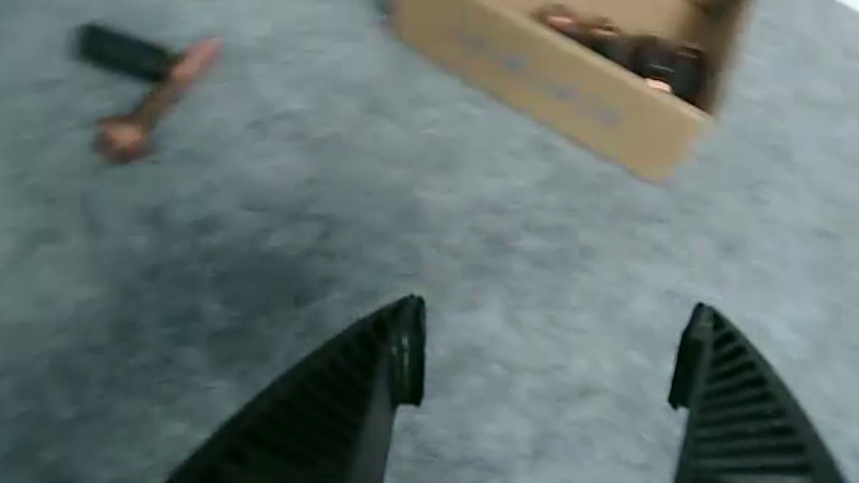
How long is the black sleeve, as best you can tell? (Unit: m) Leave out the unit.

0.039

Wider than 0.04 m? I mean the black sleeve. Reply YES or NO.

NO.

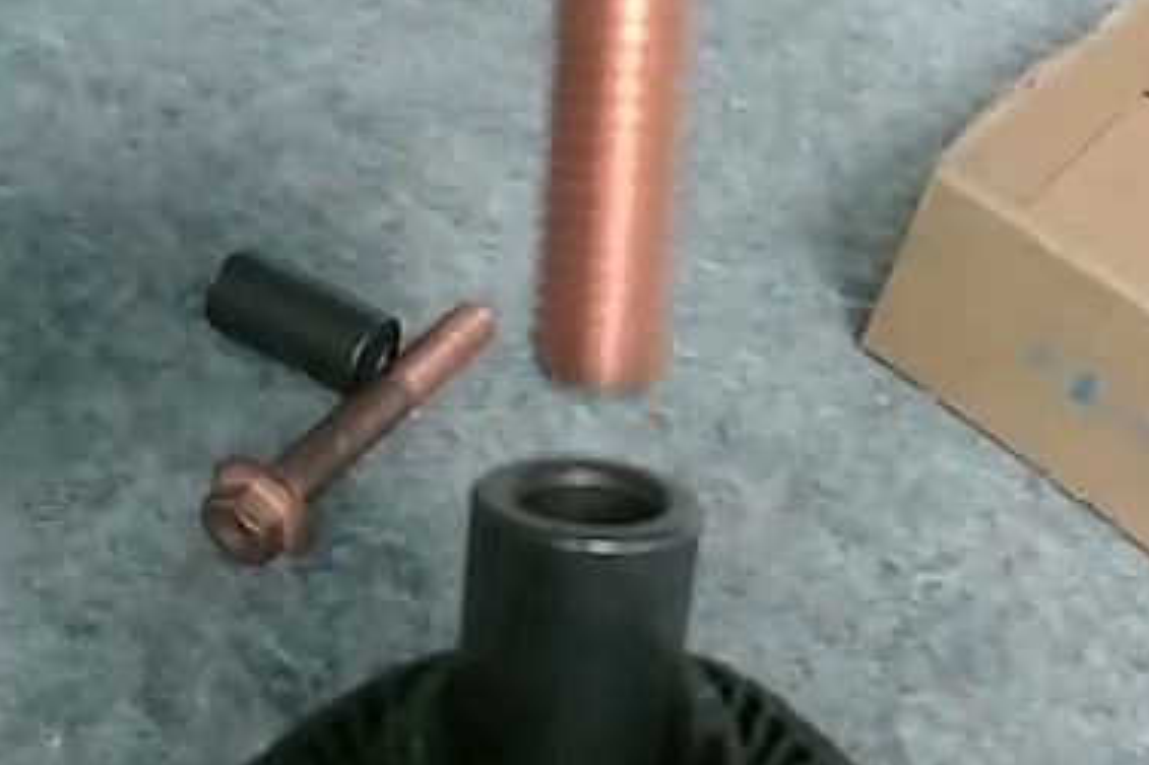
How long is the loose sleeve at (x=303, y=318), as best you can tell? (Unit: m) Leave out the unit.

0.037

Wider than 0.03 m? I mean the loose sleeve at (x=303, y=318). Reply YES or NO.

NO.

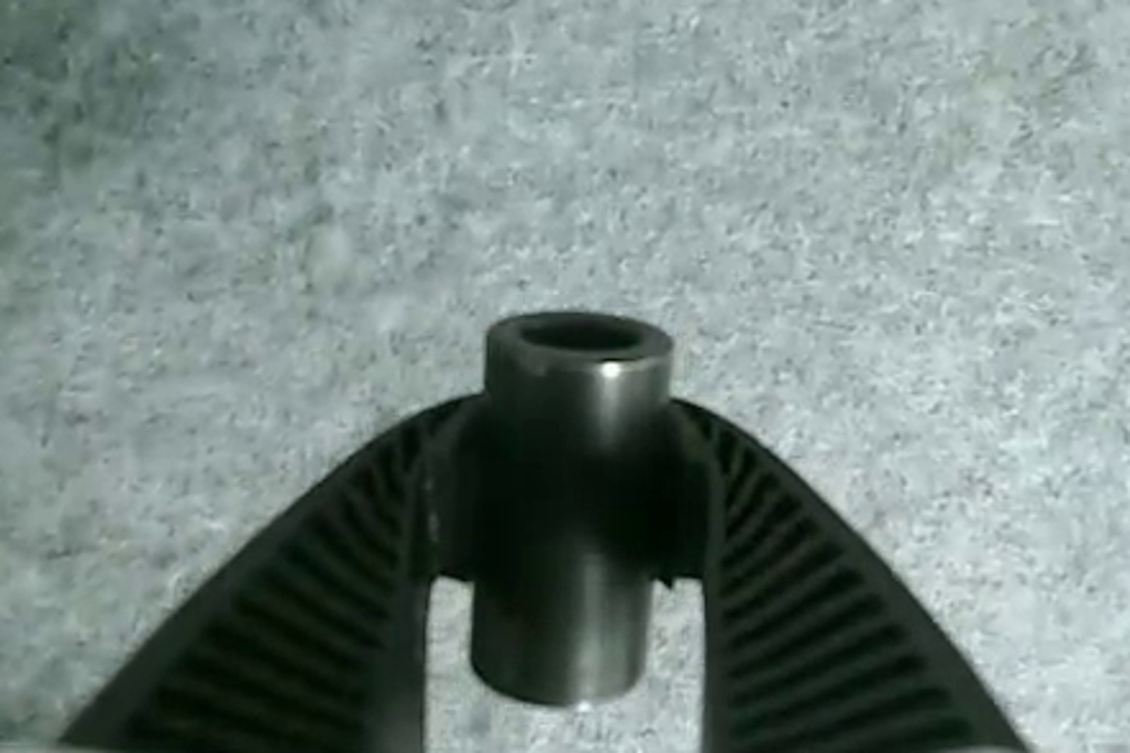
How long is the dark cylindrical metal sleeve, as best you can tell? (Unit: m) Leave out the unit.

0.041

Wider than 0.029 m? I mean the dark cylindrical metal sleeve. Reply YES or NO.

NO.

